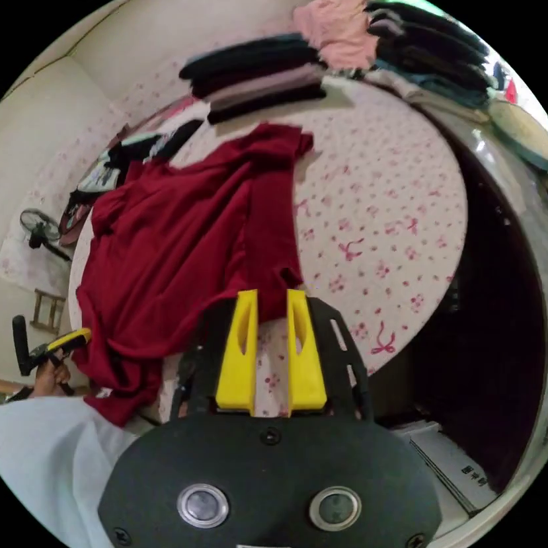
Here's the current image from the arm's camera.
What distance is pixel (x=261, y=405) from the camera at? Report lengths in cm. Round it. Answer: 16cm.
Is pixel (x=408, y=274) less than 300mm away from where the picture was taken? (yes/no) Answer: Yes.
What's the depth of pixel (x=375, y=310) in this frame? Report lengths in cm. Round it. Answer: 17cm.
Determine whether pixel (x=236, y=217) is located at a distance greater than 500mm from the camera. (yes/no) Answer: No.
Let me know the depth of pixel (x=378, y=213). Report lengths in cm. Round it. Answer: 20cm.
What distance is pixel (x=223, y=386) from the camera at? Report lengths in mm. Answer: 59mm.
